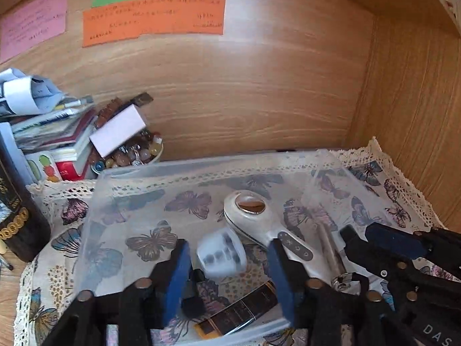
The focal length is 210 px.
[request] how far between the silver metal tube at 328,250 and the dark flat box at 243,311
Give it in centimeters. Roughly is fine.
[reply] About 11 cm.
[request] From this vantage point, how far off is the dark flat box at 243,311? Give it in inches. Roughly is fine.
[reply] About 6 in.
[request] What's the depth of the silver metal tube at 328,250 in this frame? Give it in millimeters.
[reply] About 198 mm.
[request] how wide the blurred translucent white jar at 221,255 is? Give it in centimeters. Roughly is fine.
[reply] About 4 cm.
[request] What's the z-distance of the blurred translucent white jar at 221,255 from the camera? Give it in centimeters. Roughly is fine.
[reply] About 16 cm.
